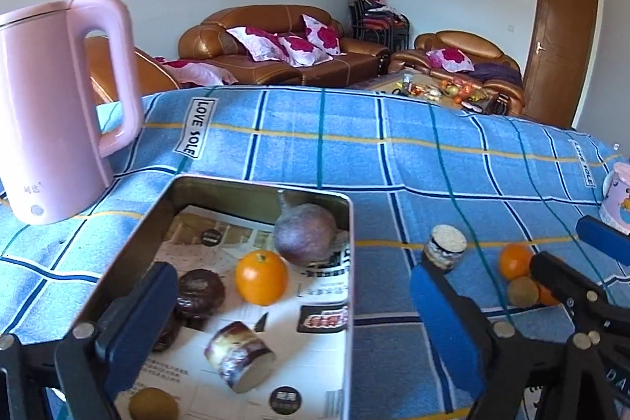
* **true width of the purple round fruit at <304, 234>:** 47 millimetres.
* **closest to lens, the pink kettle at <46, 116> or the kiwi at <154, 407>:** The kiwi.
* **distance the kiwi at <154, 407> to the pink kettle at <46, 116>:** 260 millimetres.
